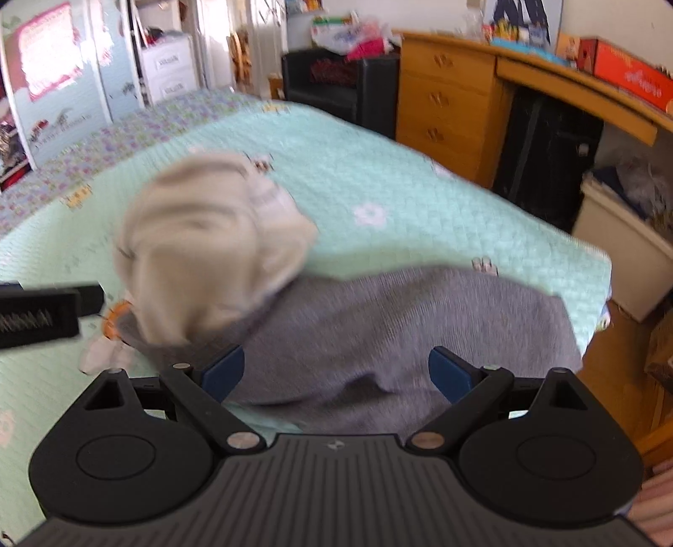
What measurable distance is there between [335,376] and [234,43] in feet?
15.416

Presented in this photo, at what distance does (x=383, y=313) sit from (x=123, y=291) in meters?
0.296

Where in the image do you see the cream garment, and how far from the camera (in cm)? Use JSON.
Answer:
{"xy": [211, 249], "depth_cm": 18.7}

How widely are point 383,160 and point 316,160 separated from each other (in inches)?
4.34

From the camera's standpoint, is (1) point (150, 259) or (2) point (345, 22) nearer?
(1) point (150, 259)

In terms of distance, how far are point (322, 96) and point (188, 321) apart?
1346mm

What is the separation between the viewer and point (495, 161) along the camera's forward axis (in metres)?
1.034

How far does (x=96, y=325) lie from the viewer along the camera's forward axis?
0.882 feet

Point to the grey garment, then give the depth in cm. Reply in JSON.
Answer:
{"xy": [400, 328], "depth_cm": 20.2}

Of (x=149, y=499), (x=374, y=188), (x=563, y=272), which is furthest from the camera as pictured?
(x=374, y=188)

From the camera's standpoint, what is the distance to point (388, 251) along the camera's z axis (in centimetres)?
32.9

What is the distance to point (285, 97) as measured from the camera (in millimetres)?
1410

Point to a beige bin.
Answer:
[623, 251]

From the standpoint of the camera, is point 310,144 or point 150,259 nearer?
point 150,259

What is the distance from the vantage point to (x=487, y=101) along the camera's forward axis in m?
0.804

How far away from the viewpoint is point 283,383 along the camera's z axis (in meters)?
0.190

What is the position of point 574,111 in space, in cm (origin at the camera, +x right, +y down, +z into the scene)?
(76.3, -52.9, 69.6)

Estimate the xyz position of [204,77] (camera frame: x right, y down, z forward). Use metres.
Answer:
(-1.766, -2.593, 3.255)

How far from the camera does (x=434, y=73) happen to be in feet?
2.914

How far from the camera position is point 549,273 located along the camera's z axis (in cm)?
29.1
